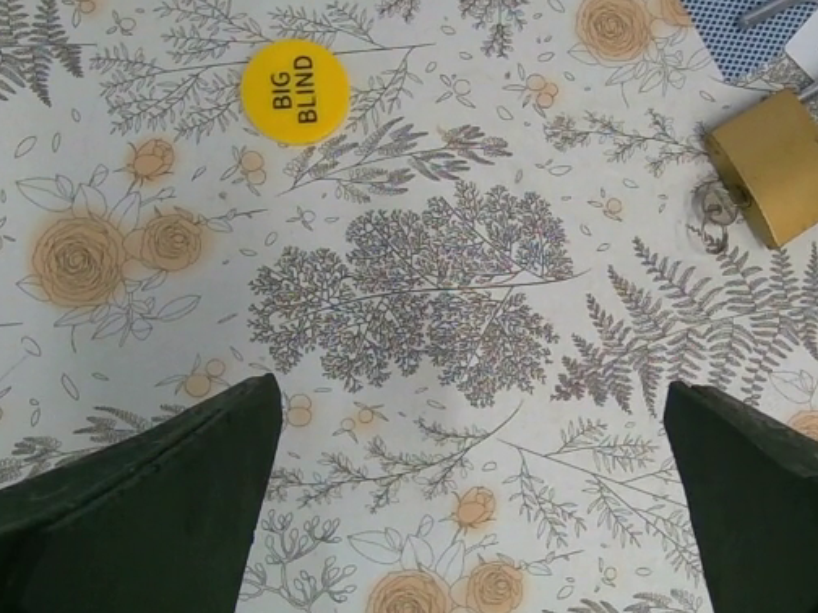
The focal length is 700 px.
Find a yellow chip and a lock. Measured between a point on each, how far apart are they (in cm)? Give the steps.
Yellow chip: at (294, 85), depth ≈ 32.7 cm
Lock: at (768, 150), depth ≈ 34.0 cm
Gap across the image ≈ 23.0 cm
Depth gap = 34.0 − 32.7 = 1.3 cm
Total distance = √(gap across the image² + depth gap²) = √(23.0² + 1.3²) = 23.0 cm
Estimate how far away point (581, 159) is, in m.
0.345
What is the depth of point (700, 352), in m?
0.347
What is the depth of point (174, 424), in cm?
11.2
